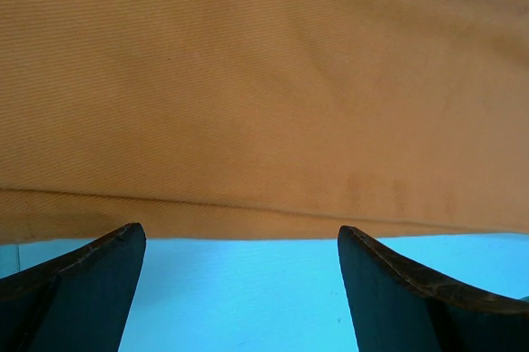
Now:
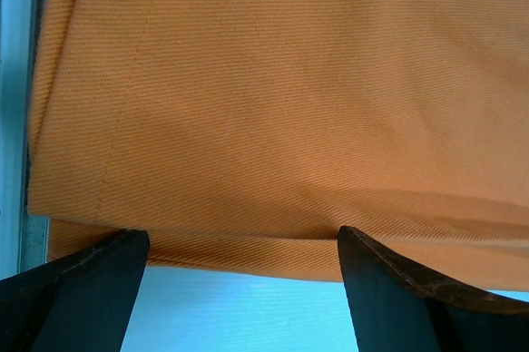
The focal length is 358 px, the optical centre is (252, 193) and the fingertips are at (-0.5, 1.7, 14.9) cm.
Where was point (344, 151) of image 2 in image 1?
[243, 106]
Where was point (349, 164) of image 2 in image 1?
[252, 120]
